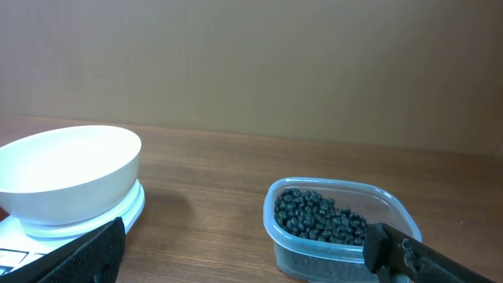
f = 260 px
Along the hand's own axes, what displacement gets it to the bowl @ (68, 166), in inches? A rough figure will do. left: 10 in, down: 5 in, forward: 10 in
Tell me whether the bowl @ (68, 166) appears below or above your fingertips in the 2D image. above
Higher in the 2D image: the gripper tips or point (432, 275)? the gripper tips
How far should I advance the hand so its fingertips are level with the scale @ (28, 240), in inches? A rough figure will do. 5 in
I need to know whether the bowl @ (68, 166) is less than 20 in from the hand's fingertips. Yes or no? yes
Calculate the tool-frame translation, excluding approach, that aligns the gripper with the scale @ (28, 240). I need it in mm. left: 248 mm, down: 148 mm
